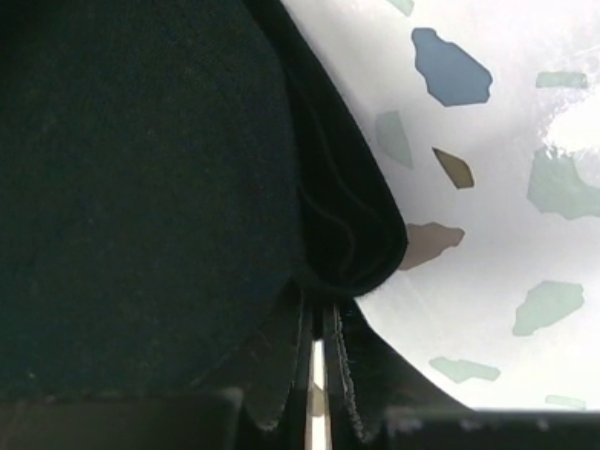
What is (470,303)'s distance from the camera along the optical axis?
154 millimetres

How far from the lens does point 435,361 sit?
164mm

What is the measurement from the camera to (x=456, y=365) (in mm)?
163

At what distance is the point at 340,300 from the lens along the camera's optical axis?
4.97 inches

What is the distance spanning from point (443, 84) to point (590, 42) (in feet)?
0.103

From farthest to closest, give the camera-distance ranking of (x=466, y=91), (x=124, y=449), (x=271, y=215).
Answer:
1. (x=271, y=215)
2. (x=466, y=91)
3. (x=124, y=449)

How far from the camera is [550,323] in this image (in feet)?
0.495

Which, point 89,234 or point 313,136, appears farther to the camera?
point 89,234

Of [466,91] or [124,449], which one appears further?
[466,91]

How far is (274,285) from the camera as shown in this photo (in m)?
0.160

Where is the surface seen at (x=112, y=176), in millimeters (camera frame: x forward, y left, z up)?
(161, 49, 13)

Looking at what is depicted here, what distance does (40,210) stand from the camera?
6.71 inches

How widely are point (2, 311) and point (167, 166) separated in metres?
0.076

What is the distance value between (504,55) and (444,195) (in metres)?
0.035

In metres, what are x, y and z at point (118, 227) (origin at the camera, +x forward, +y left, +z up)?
(0.165, 0.049, -0.001)

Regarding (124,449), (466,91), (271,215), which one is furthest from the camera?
(271,215)

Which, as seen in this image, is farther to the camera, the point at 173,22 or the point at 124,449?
the point at 173,22

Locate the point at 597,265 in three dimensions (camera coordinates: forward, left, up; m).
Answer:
(0.141, -0.071, -0.010)

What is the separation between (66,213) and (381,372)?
4.49 inches

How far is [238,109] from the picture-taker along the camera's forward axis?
0.487 ft

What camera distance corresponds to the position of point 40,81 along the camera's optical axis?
0.156 m

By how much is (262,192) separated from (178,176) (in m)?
0.023

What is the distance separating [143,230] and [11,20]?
6.1 centimetres
